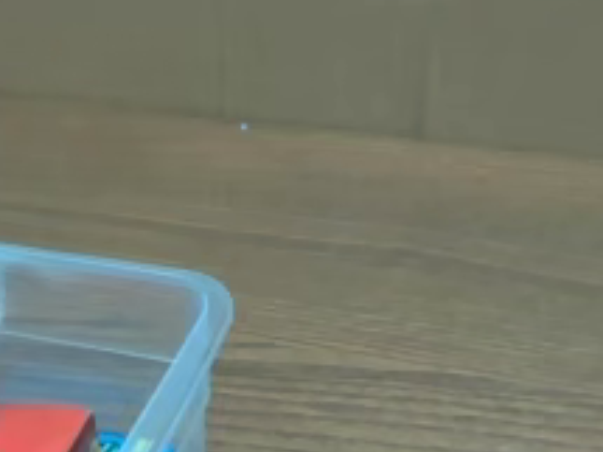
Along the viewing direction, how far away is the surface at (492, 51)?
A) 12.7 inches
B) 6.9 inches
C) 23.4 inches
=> C
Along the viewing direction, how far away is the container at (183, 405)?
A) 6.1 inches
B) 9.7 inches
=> B
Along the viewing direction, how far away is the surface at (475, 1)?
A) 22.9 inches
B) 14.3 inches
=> A
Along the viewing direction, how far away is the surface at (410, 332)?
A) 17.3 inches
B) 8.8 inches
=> A
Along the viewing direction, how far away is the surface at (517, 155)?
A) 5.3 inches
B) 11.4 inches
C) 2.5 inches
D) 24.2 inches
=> D
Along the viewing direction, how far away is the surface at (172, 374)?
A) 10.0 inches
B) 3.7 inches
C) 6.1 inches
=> A
